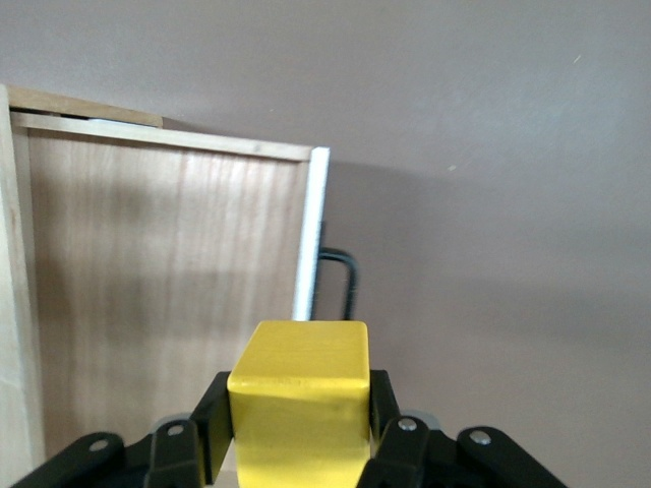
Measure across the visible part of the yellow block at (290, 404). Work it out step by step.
True size ≈ 4.9 cm
Edges: (231, 404), (367, 404)
Size in the image = 367 - 231 = 136 px
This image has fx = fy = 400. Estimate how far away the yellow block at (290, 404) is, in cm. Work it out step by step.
Depth = focal length · true size / size in the image = 400 · 4.9 / 136 = 14.4 cm
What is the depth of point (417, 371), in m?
0.459
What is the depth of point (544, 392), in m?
0.453
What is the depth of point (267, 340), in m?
0.167
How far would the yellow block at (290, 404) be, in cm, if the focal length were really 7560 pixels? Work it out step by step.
Depth = focal length · true size / size in the image = 7560 · 4.9 / 136 = 272.4 cm
